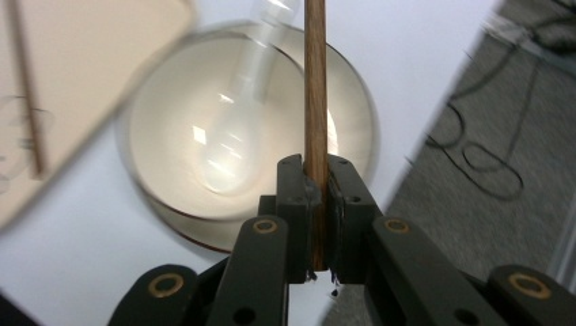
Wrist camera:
Query: How do pixel (488, 71) and pixel (87, 258) compare, which is closer to the camera?
Result: Pixel (87, 258)
Query: How do pixel (18, 22) and pixel (26, 309) compare, which is closer to the camera?
Result: Pixel (26, 309)
Query: How do pixel (337, 148) and pixel (230, 60) compare, which is closer to the camera?
Result: Pixel (230, 60)
Query: So how far away from us is pixel (220, 141) in this picture?
Result: 20.5 centimetres
Query: Taking depth into account, what's the distance between pixel (18, 22) and pixel (230, 60)?
Result: 22.0 centimetres
Query: What's the distance between pixel (87, 258) and pixel (488, 71)?
Result: 125.4 centimetres
